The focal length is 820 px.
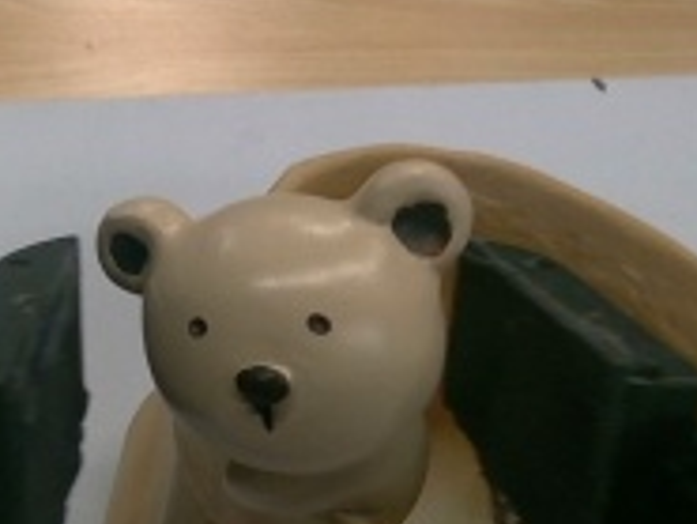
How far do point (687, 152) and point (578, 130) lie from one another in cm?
3.5

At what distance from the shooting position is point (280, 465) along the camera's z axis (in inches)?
2.62

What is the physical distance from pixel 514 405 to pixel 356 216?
1.22 inches

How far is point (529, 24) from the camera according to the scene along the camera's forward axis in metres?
0.34

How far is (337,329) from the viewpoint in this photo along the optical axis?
0.209 feet

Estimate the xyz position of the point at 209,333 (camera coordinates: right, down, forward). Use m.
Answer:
(-0.011, 0.006, 0.063)

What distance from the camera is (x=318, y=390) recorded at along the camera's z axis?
0.06 meters

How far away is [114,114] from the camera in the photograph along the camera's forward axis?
22.3 centimetres

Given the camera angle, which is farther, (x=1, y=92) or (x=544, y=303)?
(x=1, y=92)

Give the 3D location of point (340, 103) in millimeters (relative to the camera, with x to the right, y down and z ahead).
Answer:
(-3, -47, 251)

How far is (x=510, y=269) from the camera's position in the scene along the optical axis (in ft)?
0.31

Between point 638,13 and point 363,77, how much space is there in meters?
0.14

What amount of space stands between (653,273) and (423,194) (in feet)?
0.16

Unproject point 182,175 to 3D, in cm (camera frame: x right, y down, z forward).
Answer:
(-4.4, -2.3, 21.5)

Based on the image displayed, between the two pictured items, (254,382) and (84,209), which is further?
(84,209)

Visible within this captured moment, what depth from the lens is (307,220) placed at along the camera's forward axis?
0.07 meters

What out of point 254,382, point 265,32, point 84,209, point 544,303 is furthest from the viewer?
point 265,32

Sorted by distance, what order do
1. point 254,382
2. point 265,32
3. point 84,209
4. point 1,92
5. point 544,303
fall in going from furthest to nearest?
point 265,32 > point 1,92 > point 84,209 > point 544,303 > point 254,382

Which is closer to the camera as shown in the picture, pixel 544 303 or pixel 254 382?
pixel 254 382

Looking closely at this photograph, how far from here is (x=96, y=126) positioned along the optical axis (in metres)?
0.22

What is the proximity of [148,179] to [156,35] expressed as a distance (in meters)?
0.09

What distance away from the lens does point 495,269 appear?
0.09m
